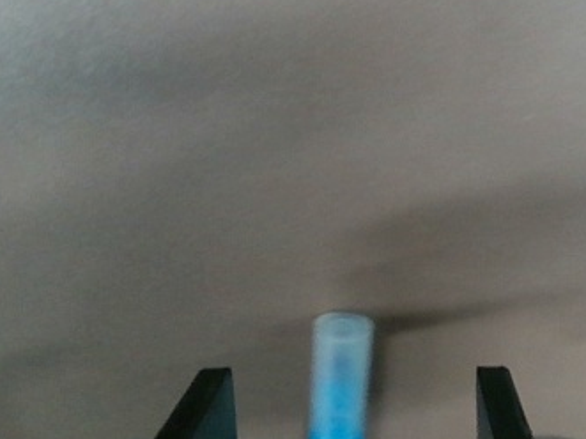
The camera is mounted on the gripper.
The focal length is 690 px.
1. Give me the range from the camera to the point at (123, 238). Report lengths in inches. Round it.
About 8 in
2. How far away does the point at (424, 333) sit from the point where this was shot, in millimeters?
About 194 mm
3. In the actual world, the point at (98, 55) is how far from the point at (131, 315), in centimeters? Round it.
About 8 cm
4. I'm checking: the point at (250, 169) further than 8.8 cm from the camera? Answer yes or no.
Yes
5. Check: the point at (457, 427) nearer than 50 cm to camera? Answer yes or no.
Yes
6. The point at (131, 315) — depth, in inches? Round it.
About 8 in
